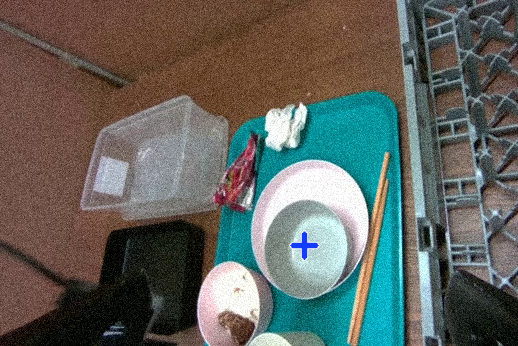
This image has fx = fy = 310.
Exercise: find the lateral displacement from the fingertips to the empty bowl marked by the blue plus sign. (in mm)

right by 10 mm

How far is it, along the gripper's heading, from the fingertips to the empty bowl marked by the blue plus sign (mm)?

about 284 mm

